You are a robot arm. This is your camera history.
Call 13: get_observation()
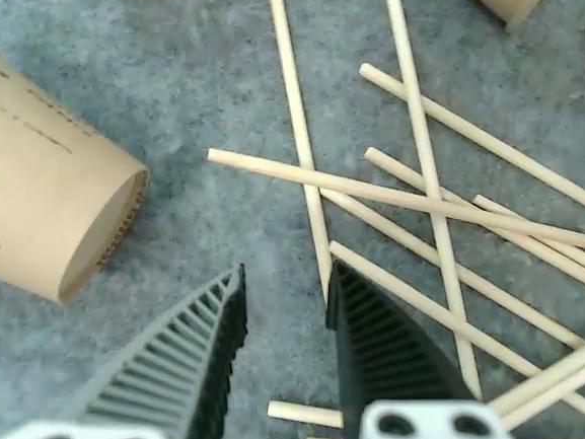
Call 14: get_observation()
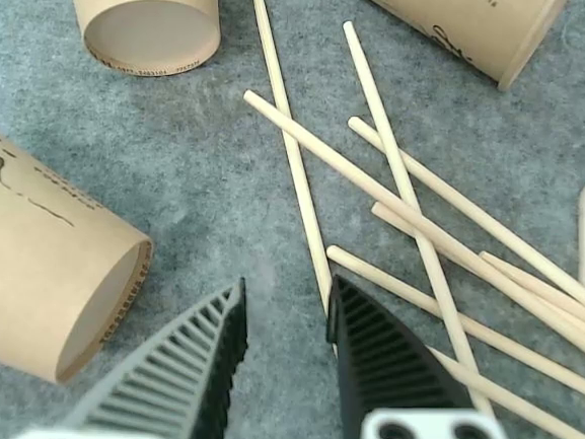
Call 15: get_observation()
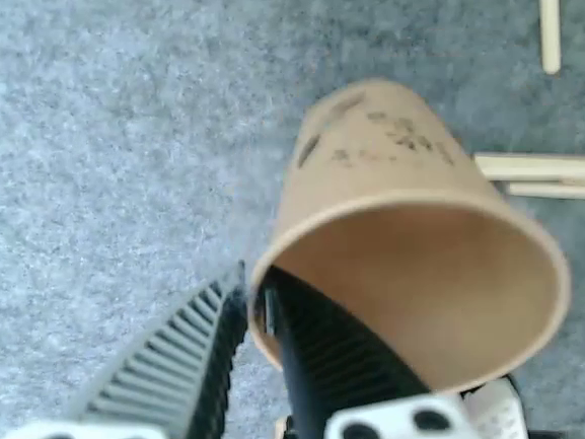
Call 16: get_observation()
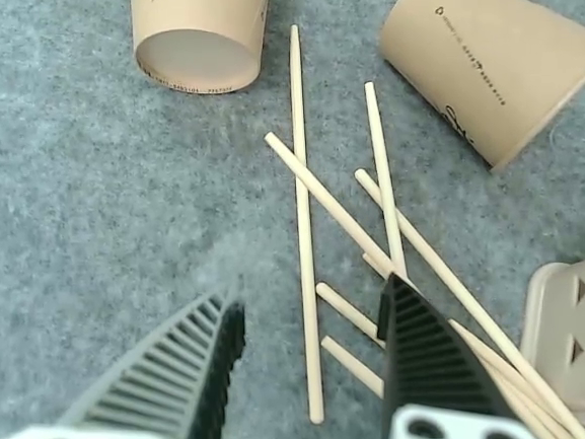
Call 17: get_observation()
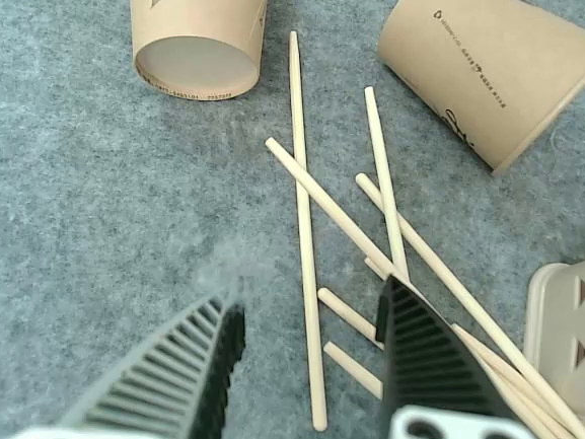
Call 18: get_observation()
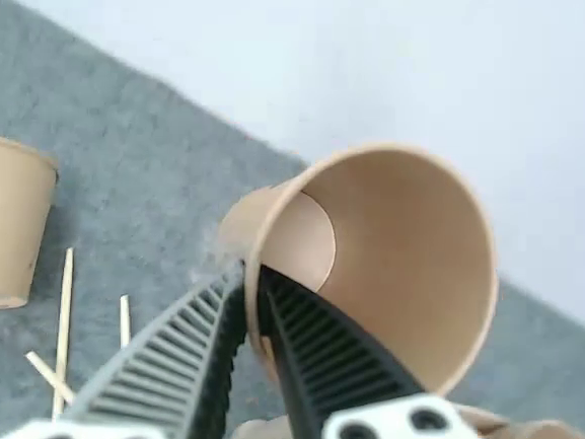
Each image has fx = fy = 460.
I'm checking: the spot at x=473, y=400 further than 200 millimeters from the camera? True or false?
True.
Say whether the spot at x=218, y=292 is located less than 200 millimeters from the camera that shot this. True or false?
True.
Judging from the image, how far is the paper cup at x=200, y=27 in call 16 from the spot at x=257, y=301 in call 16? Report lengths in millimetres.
111 millimeters.
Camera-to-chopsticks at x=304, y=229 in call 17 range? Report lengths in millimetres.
201 millimeters.
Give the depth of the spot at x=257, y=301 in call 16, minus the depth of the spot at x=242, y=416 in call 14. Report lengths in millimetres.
26 millimeters.
